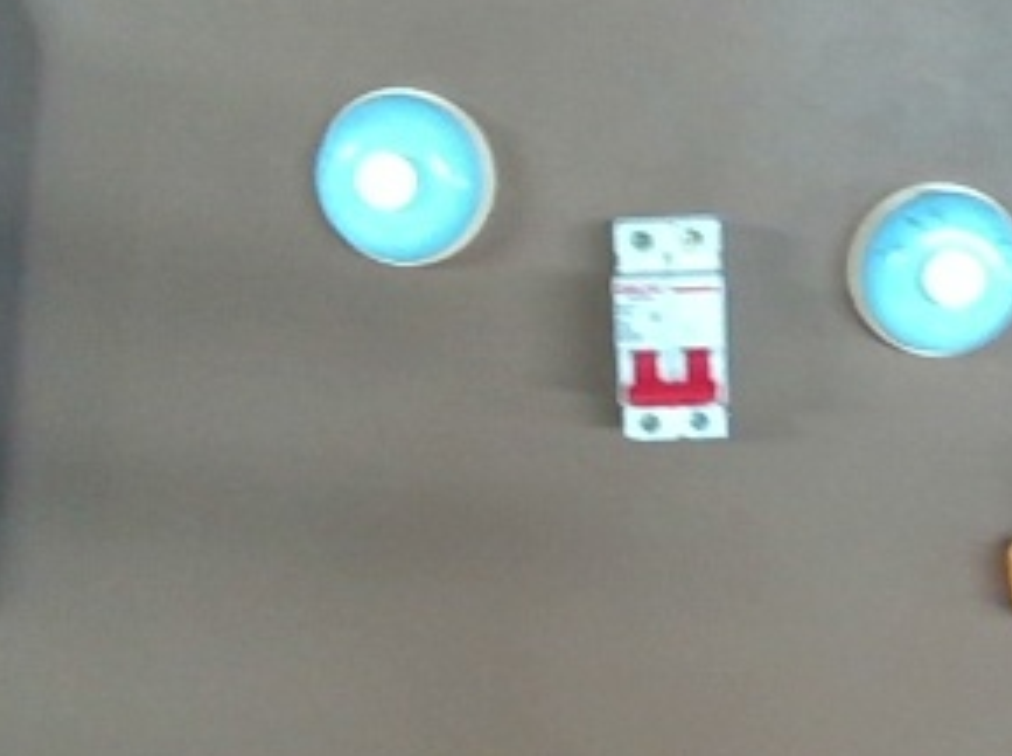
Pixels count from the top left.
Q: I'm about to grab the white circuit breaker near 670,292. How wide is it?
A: 1.5 inches.
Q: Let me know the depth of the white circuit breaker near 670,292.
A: 17.8 inches.
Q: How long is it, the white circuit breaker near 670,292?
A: 3.0 inches.
